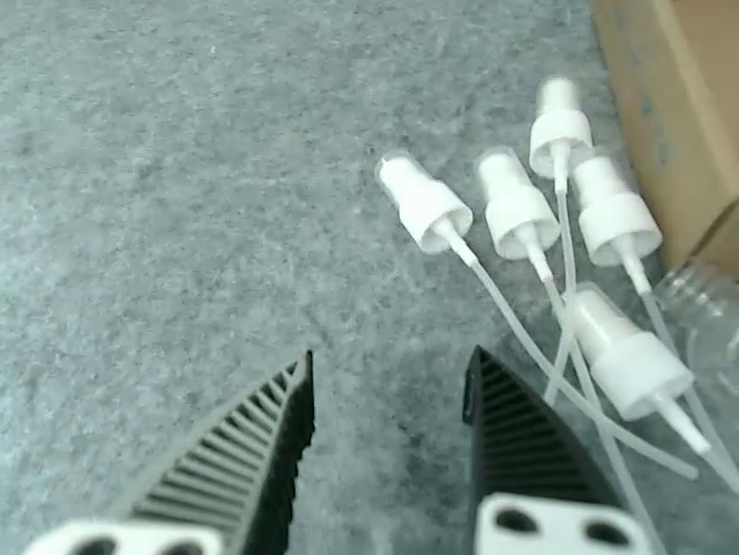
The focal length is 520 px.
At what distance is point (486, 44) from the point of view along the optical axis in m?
0.218

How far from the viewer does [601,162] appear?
182 mm

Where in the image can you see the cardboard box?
(676, 104)

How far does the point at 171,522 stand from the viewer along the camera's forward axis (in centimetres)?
7.7

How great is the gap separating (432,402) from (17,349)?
0.156 meters

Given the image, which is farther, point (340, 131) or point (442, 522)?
point (340, 131)

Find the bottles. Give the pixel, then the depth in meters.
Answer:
[707, 305], 0.157 meters

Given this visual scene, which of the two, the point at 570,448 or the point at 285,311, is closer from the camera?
the point at 570,448

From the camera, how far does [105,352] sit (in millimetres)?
189

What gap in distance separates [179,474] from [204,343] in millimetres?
100

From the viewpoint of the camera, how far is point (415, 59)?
219mm

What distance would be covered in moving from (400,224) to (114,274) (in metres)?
0.111

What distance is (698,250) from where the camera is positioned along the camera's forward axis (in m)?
0.153

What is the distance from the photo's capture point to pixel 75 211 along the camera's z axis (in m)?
0.218

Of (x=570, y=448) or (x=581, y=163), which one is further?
(x=581, y=163)

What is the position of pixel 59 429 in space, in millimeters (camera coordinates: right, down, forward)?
(-107, 51, 180)

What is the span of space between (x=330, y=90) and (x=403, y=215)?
72mm

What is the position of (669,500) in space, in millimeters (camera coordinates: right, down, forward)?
(81, 59, 141)

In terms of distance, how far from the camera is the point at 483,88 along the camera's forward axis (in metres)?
0.208
